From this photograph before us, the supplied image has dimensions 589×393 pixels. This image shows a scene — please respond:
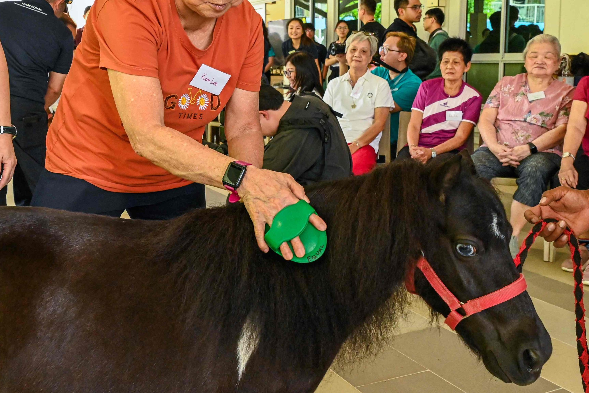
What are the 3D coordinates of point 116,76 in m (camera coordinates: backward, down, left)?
(-1.42, -0.28, 0.41)

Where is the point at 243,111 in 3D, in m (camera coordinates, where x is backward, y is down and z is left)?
(-1.78, -0.24, 0.15)

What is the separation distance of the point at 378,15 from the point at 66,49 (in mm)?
7892

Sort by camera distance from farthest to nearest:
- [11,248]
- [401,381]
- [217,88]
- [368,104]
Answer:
[368,104] > [401,381] > [217,88] > [11,248]

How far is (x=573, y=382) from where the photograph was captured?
2.76m

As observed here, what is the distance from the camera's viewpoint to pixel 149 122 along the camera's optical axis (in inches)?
55.6

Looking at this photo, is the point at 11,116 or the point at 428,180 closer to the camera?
the point at 428,180

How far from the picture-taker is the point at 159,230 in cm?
136

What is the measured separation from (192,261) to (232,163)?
215 millimetres

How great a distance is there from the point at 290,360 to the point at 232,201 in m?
0.35

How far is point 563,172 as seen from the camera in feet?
13.3

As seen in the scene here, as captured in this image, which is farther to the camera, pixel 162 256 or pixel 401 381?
pixel 401 381

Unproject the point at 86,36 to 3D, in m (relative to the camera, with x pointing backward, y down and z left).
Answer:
(-1.59, -0.41, 0.54)

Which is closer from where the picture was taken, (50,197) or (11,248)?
(11,248)

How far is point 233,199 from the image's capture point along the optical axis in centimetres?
135

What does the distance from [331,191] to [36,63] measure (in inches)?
113

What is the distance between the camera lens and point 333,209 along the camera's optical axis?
1.35 m

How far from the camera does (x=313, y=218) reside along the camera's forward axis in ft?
4.16

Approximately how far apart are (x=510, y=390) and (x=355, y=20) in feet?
31.2

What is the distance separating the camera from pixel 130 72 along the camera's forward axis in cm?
141

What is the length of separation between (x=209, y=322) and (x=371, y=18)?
6.80 m

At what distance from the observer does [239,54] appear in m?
1.68

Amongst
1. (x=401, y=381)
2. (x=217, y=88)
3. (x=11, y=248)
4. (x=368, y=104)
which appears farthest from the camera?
(x=368, y=104)
